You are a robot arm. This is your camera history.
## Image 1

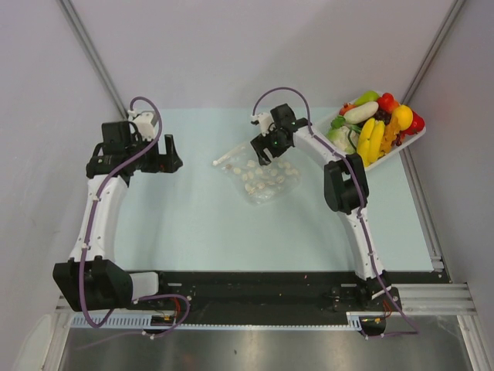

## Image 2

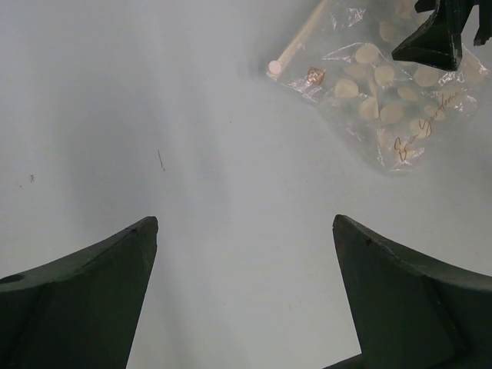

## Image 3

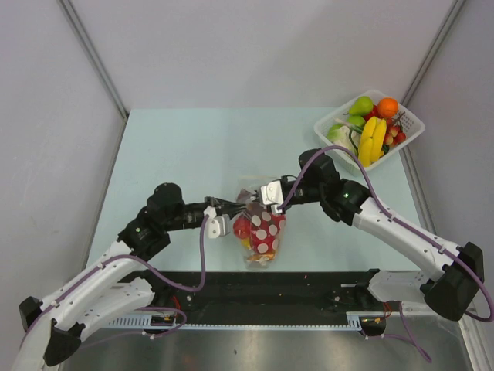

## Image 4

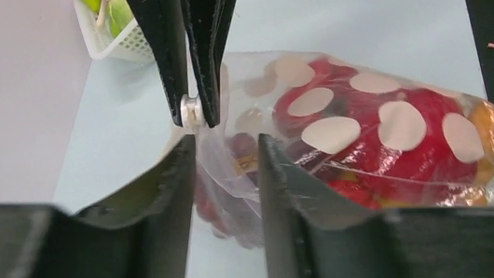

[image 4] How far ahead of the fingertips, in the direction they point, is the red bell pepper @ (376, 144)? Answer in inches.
1.1 in.
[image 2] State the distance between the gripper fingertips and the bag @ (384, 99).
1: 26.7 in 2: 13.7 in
2: 13.7 in
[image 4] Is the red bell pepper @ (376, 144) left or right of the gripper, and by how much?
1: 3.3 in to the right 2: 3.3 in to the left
1: 3.3 in to the right
